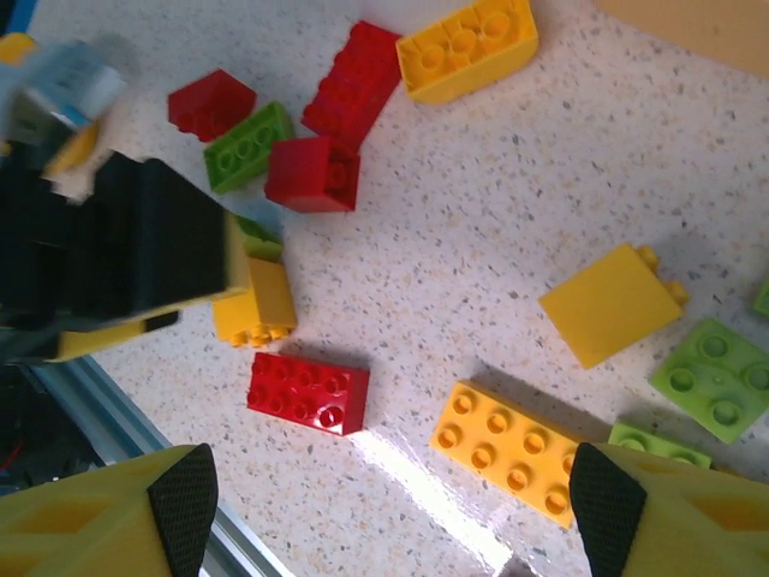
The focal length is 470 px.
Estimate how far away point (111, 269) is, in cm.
15.9
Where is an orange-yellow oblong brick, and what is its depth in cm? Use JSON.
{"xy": [505, 454], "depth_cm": 19.1}
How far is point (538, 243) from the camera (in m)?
0.21
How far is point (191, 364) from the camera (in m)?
0.31
